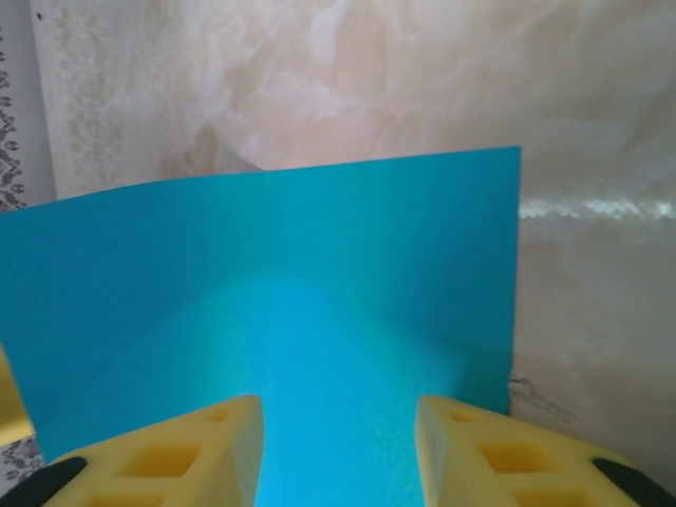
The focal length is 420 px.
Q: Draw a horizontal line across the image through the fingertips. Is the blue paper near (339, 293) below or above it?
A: above
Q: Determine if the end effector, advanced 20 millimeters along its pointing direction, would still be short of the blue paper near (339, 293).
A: yes
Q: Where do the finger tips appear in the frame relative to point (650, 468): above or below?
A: above
